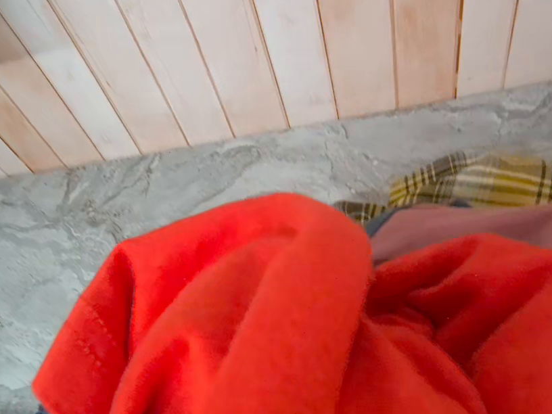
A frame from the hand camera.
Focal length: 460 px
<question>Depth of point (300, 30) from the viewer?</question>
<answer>around 50.3 centimetres</answer>
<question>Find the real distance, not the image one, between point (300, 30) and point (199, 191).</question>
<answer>around 20.5 centimetres</answer>
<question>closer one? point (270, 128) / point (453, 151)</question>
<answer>point (453, 151)</answer>
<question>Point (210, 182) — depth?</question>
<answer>around 56.6 centimetres</answer>
